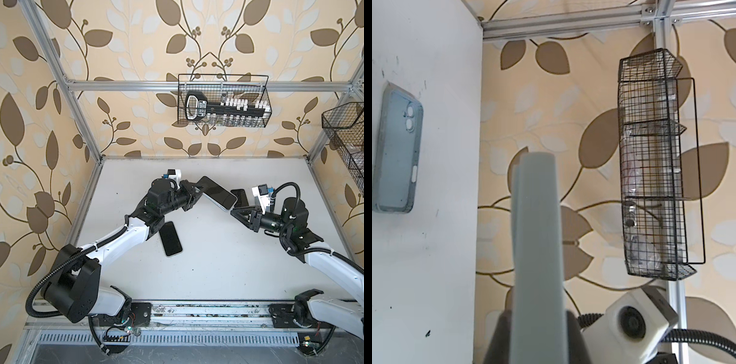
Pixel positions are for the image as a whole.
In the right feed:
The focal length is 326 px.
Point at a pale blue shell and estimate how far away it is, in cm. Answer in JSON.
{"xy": [397, 151], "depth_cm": 44.1}
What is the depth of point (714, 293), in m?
0.641
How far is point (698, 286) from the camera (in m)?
0.648
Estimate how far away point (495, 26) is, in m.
0.792
